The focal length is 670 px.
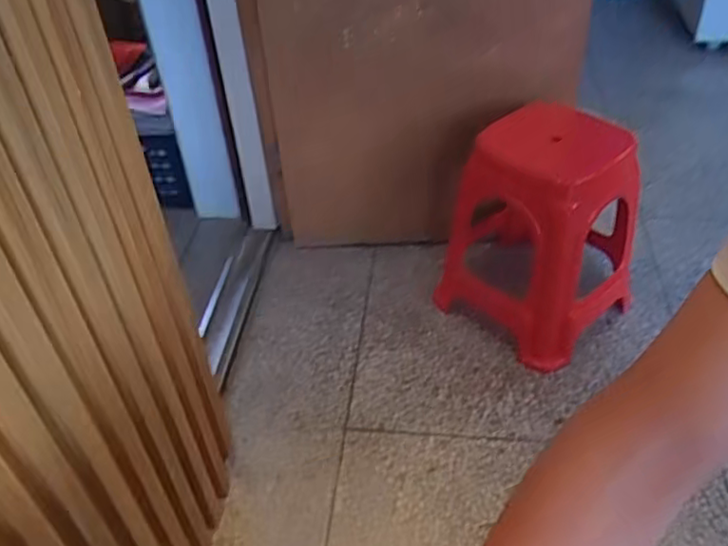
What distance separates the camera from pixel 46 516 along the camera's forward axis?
805 mm

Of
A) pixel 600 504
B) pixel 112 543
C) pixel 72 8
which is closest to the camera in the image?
pixel 600 504

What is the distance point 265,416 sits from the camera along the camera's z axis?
164.4 cm

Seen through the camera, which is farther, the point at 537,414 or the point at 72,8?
the point at 537,414

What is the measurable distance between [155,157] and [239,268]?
0.614 metres

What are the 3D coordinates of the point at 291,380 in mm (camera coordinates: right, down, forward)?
(-188, 279, 1736)

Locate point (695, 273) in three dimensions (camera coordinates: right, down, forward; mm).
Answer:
(988, 1, 2001)

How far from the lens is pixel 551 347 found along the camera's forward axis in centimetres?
163.4

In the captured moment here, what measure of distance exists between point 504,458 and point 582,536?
48.19 inches

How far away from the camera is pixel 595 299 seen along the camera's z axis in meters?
1.667

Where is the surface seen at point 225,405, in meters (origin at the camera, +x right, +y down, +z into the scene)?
(-0.334, 0.321, 1.623)

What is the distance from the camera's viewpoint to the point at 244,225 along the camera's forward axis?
234.5 cm

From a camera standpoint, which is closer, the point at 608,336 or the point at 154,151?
the point at 608,336

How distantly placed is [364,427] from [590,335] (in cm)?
66.1

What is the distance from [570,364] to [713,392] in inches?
58.43

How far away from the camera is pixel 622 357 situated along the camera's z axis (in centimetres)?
172.4

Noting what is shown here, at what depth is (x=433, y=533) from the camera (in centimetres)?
136.6

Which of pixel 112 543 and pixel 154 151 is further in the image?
pixel 154 151

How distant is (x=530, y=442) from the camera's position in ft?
5.005

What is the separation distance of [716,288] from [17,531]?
0.741 metres

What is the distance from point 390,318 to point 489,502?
2.013ft

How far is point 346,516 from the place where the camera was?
4.638 ft

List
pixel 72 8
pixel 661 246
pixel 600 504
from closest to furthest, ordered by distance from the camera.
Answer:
pixel 600 504 → pixel 72 8 → pixel 661 246
